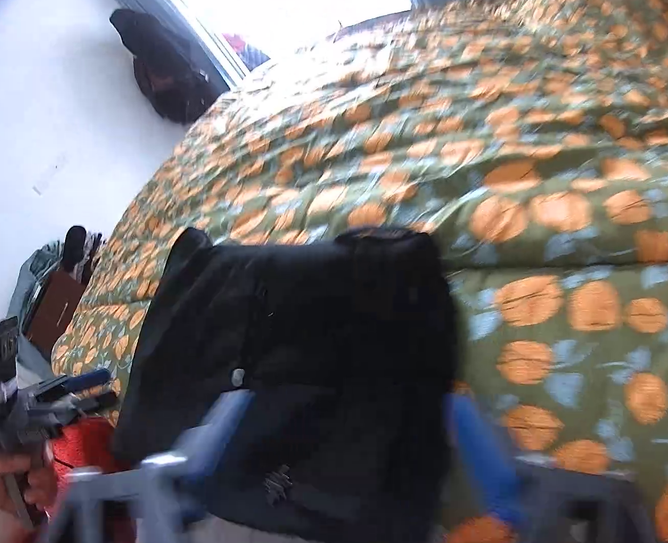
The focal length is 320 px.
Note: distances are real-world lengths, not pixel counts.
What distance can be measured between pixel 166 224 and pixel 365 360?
1.848 feet

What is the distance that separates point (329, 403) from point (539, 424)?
0.413 ft

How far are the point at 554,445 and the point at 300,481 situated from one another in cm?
14.7

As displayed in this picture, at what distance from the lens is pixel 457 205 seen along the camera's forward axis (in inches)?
9.26

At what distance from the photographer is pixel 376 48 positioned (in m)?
0.771

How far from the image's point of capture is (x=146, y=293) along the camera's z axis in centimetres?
45.1

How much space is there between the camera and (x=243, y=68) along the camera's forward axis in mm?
2607

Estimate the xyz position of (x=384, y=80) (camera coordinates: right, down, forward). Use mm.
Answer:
(95, -390, 547)

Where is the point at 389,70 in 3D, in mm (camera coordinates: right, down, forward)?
(113, -449, 588)

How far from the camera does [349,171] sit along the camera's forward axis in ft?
1.185

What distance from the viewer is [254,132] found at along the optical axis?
26.02 inches

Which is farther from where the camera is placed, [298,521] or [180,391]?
[180,391]

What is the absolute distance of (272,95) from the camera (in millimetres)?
888

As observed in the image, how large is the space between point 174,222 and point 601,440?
674 millimetres

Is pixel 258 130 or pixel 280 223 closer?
pixel 280 223

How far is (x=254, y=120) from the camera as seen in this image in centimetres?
74.9

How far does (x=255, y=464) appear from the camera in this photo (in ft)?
0.559

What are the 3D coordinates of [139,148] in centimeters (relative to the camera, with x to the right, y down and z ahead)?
(-155.8, -104.0, 205.6)

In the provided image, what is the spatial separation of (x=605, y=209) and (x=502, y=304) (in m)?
0.113

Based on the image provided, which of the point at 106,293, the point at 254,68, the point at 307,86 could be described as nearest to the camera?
the point at 106,293

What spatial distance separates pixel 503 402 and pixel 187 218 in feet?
1.839

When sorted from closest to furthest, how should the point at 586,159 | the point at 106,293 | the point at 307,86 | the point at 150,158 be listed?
the point at 586,159 < the point at 106,293 < the point at 307,86 < the point at 150,158

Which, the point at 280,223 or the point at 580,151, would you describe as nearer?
the point at 580,151
